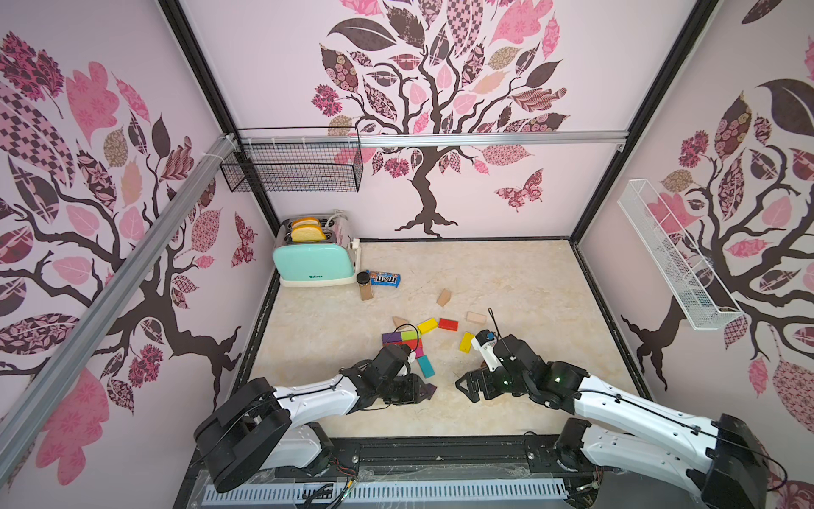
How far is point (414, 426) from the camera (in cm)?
80.6
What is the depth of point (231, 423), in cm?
45.0
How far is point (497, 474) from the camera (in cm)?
73.4
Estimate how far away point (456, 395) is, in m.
0.85
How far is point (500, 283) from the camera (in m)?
1.10
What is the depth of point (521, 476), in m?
0.73
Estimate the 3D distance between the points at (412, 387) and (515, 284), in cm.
55.9
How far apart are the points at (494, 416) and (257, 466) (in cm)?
58.7
